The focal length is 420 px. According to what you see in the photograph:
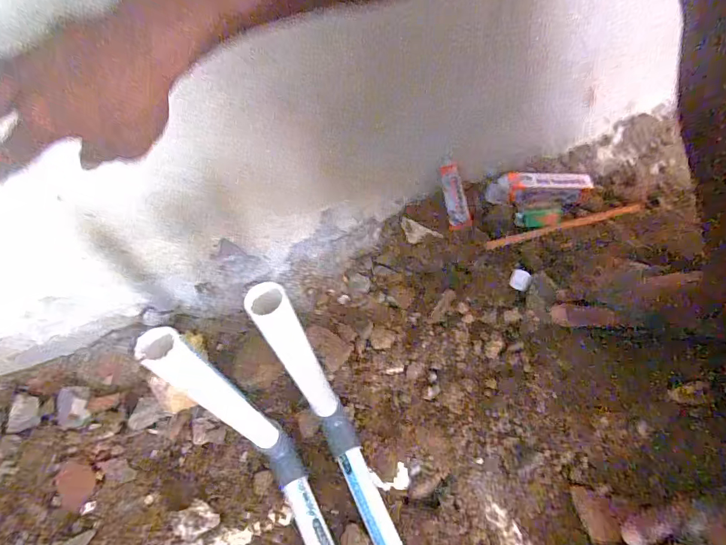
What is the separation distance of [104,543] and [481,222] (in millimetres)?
704

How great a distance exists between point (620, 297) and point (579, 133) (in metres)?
0.389

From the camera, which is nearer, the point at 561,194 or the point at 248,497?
the point at 248,497

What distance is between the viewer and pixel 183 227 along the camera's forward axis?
56.1cm

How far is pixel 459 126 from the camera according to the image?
0.702 m

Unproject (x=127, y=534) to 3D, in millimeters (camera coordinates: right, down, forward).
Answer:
(-311, 346, 559)

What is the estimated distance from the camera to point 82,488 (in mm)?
574

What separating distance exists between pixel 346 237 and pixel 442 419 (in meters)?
0.324

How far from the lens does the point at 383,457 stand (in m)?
0.588

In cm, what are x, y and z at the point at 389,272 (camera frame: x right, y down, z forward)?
(4.5, -0.1, 71.4)

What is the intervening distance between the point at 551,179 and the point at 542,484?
1.561 feet

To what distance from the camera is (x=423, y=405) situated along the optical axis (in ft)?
2.030

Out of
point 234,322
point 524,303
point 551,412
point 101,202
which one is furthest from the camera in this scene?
point 234,322

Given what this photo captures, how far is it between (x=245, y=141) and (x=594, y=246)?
0.512 metres

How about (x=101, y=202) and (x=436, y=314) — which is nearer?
(x=101, y=202)

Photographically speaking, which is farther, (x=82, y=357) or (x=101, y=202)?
(x=82, y=357)

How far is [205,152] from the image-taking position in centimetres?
50.4

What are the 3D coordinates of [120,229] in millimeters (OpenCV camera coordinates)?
(-303, -53, 527)

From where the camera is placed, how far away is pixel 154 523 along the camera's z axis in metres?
0.569

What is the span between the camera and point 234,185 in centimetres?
55.6

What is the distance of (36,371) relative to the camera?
0.642 metres

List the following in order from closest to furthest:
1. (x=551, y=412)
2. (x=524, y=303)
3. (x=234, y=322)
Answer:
(x=551, y=412)
(x=524, y=303)
(x=234, y=322)

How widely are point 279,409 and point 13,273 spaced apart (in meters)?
0.382
